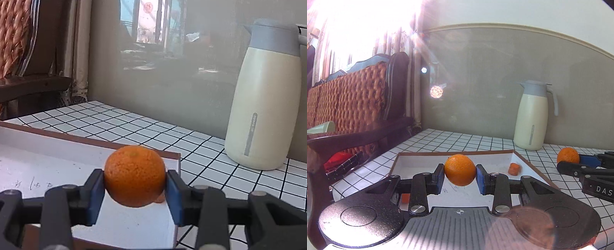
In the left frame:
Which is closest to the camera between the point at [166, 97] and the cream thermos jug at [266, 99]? the cream thermos jug at [266, 99]
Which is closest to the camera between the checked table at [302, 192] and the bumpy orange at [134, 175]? the bumpy orange
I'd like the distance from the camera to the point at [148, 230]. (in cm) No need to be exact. 29 cm
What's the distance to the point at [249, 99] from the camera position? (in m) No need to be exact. 0.45 m
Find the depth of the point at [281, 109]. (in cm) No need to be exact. 43 cm
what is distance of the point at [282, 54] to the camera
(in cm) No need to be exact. 41 cm
